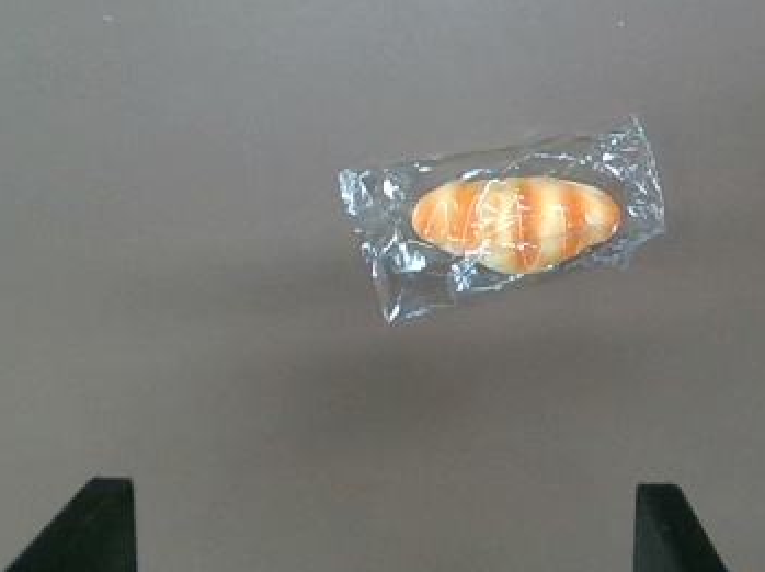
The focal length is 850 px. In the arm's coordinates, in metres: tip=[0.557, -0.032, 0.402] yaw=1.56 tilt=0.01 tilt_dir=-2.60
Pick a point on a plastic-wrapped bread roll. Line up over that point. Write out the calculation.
Plastic-wrapped bread roll: pixel (520, 224)
Going straight down, the gripper lands at: (422, 166)
Offset right in the picture ≈ 0.060 m
Offset up in the picture ≈ -0.031 m
Picture right, in the arm's axes = (cos(yaw), sin(yaw)) = (cos(1.56), sin(1.56)) = (0.011, 1.000)
Picture up, in the arm's axes = (-sin(yaw), cos(yaw)) = (-1.000, 0.011)
Move = offset right · picture right + offset up · picture up = 0.060 · (0.011, 1.000) + (-0.031) · (-1.000, 0.011) = (0.032, 0.060) m
New position = tip + move = (0.557, -0.032) + (0.032, 0.060) = (0.589, 0.028) m
Distance to move = √(0.032² + 0.060²) = 0.068 m
Already lined up (within 0.02 m)? 0.068 ≥ 0.02, so no
